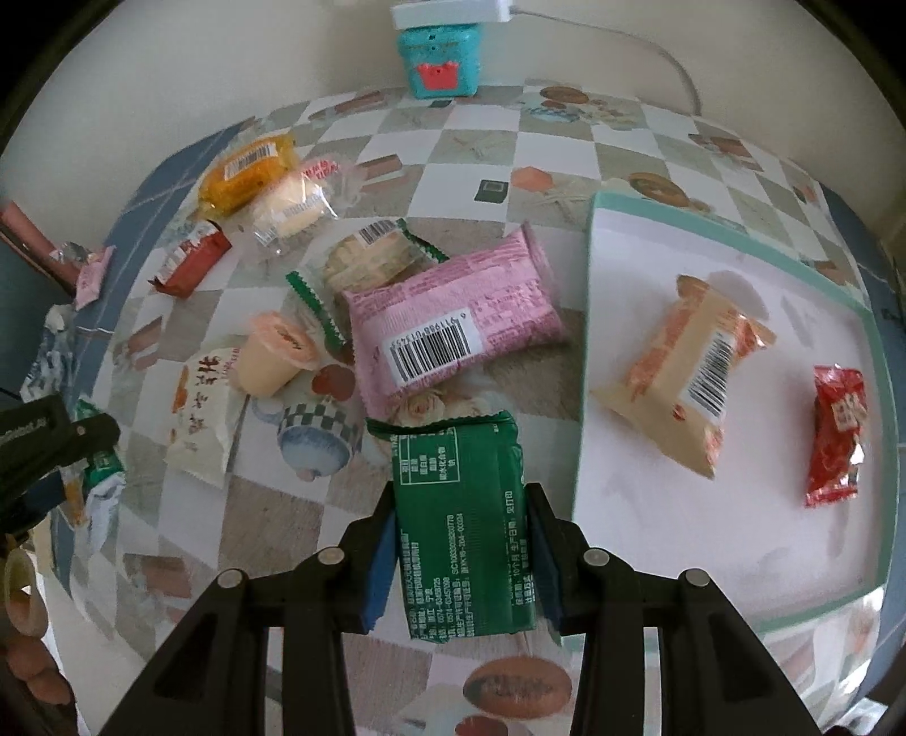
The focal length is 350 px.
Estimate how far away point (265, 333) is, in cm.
15.3
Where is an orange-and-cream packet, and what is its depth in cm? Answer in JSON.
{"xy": [686, 379], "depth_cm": 12.3}
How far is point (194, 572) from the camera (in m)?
0.152
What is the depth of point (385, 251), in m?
0.177
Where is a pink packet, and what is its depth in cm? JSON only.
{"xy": [453, 322], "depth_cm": 14.4}
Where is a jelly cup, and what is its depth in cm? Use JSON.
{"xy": [278, 353], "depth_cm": 15.3}
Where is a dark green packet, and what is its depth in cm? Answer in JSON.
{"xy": [462, 520], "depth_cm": 10.2}
